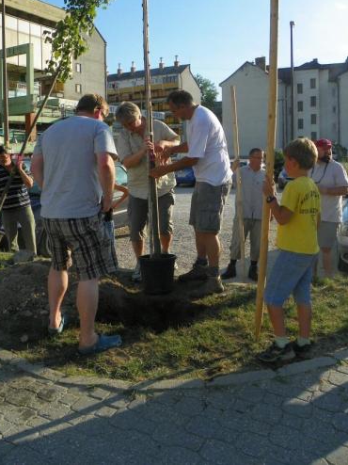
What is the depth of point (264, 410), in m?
2.79
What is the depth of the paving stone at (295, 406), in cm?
284.5
